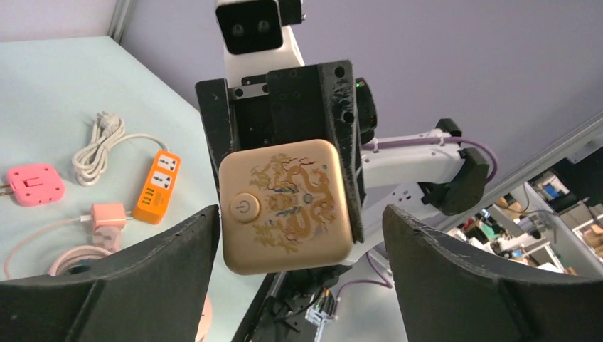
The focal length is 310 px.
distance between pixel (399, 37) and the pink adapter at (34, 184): 28.4 inches
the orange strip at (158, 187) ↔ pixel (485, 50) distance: 28.0 inches
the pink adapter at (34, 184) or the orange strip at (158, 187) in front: The pink adapter
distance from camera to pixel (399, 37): 26.2 inches
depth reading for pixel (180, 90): 34.3 inches
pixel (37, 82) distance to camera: 23.1 inches
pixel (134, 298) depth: 2.8 inches
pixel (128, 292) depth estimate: 2.7 inches
